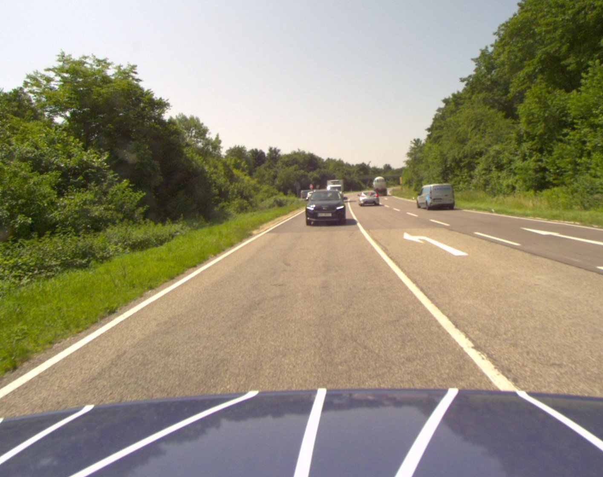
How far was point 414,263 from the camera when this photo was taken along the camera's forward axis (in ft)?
28.1

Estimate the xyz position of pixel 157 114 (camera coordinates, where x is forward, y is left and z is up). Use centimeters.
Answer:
(2388, 884, 769)

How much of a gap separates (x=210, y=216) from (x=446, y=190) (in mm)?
15270

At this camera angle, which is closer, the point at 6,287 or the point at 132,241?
the point at 6,287

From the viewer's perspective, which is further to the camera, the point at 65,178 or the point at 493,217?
the point at 493,217

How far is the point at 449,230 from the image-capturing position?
581 inches

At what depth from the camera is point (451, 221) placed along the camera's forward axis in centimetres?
1836

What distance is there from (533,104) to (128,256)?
76.4ft

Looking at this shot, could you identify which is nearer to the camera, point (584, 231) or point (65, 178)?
point (584, 231)

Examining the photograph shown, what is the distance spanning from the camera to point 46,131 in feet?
56.1

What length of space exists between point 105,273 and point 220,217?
1928 cm

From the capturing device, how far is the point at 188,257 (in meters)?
10.9

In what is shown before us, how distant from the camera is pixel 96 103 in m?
19.5

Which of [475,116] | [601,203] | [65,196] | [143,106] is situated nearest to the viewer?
[65,196]

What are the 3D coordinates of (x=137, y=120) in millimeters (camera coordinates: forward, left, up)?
(22404, 9410, 6853)

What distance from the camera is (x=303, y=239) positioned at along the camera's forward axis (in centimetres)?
1384

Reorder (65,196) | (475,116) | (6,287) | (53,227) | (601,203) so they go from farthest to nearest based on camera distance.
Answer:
(475,116)
(601,203)
(65,196)
(53,227)
(6,287)

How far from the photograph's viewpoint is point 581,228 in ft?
43.9

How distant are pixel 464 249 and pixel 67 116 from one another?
2133cm

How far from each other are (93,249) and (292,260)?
5.21 meters

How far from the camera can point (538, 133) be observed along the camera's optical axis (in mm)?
21497

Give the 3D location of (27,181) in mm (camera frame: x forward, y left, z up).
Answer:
(10522, 7184, 1536)

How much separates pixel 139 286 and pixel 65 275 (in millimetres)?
3008
